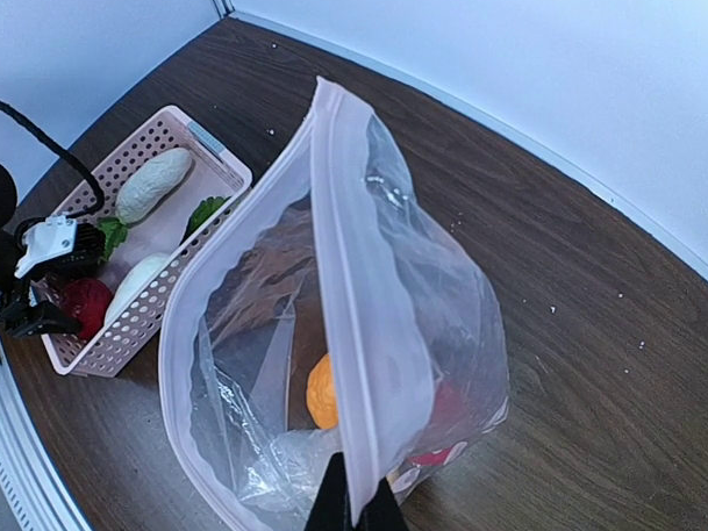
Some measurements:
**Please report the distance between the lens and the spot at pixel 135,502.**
Looks like 333 millimetres.

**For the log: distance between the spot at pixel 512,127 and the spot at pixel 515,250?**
I get 184 millimetres.

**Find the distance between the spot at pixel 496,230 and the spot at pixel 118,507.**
It comes to 528 millimetres.

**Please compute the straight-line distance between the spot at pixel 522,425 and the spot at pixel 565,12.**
About 403 millimetres, straight-line.

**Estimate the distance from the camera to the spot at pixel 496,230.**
The depth is 407 millimetres.

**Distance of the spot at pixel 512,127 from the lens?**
Close to 468 millimetres.

